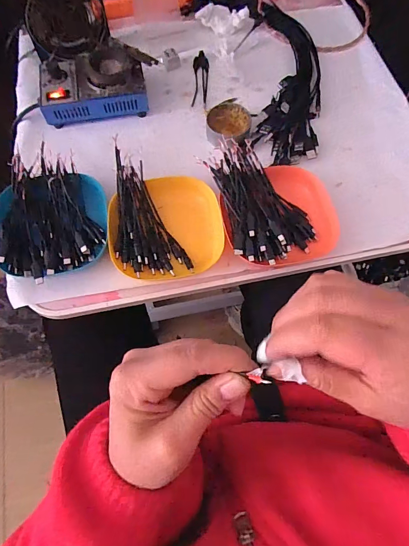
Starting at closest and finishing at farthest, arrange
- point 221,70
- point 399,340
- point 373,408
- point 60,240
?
point 399,340
point 373,408
point 60,240
point 221,70

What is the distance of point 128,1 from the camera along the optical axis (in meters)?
0.596

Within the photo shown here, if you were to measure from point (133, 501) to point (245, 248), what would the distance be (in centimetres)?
27.8

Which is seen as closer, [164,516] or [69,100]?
[164,516]

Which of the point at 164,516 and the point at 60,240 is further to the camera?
the point at 60,240

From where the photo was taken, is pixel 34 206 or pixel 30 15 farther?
pixel 30 15

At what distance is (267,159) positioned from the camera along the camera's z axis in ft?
1.626

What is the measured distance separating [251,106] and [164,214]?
0.241 m

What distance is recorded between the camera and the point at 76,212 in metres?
0.440

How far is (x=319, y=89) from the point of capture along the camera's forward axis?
1.763 ft

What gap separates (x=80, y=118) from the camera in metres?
0.507

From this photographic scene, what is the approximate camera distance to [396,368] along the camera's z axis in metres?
0.166

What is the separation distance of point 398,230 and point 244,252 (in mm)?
215

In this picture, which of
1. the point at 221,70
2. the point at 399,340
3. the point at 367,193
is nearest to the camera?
the point at 399,340

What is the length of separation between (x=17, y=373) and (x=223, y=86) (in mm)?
747

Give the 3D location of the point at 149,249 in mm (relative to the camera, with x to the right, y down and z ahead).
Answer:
(-67, -29, 424)

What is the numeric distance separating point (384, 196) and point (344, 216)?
0.066 m

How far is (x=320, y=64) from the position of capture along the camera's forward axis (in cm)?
56.1

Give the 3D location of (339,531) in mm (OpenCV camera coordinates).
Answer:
(77, 148, 199)

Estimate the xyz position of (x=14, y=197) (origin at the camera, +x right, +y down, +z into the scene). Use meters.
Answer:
(-0.240, -0.095, 0.437)

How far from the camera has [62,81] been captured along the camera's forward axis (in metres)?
0.503

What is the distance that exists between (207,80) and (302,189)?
252mm

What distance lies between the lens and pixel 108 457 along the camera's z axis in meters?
0.219
